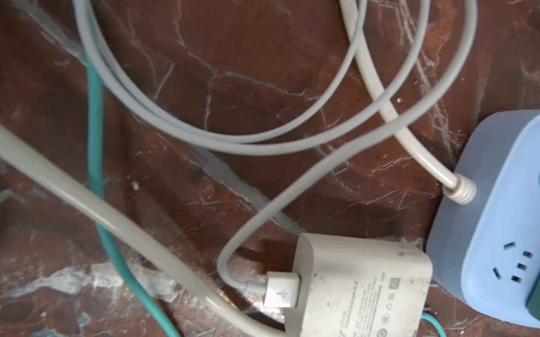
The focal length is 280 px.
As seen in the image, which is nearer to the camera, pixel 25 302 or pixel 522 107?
pixel 25 302

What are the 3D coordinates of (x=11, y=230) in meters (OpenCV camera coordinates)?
(-0.089, 0.021, 0.116)

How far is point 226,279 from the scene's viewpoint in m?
0.13

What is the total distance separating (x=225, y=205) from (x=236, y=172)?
1.4 centimetres

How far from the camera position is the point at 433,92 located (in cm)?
12.9

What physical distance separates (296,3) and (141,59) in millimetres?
61

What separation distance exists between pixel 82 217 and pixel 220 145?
0.184 feet

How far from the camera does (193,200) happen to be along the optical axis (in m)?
0.12

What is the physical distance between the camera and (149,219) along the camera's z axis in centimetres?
12.2

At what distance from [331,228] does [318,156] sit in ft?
0.11

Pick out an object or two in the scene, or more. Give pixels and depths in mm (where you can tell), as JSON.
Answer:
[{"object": "white plug", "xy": [357, 294], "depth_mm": 112}, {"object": "socket", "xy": [502, 223], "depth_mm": 114}, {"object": "grey cable", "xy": [223, 263]}, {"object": "cream cord", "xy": [459, 189]}]

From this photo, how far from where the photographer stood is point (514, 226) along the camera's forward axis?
11.5 centimetres

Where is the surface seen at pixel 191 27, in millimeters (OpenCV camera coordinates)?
(-27, -47, 115)

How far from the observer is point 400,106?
0.13m

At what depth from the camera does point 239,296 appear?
0.13 metres

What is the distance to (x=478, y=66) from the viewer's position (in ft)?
0.44

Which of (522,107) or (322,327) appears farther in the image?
(522,107)
